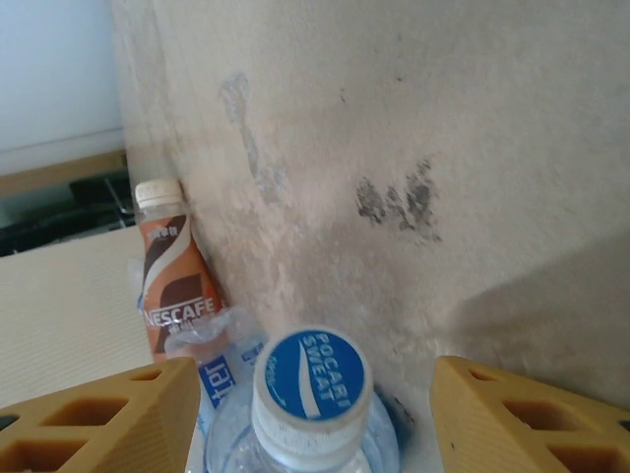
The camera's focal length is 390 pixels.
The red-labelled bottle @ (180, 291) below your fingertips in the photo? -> no
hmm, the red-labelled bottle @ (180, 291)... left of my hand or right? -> left
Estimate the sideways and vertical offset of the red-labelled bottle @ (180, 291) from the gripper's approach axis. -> left: 3.8 in, down: 3.4 in
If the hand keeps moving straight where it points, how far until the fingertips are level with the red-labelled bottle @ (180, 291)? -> 6.1 in
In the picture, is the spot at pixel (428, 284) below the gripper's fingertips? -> no
